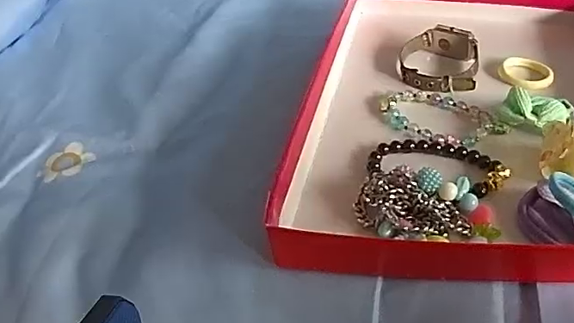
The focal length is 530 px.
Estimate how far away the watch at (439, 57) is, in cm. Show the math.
True span ≈ 5.9 cm
Opposite edges: (399, 56), (478, 59)
Span in pixels = √((478 - 399)² + (59 - 56)²) = 79 px
Distance from the camera = focal length · true span / span in pixels = 530 · 5.9 / 79 = 39.6 cm
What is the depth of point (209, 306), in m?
0.241
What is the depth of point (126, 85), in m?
0.435
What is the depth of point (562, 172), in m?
0.273
